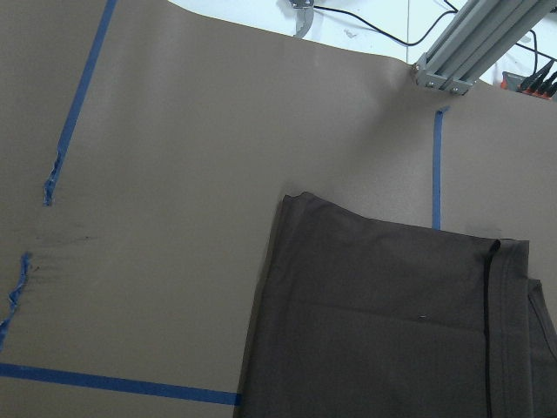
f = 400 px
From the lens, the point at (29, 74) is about 0.415m away.
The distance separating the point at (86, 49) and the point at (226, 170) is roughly 0.202m.
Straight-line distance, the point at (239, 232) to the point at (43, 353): 0.199m.
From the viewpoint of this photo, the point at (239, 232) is 0.405m away.
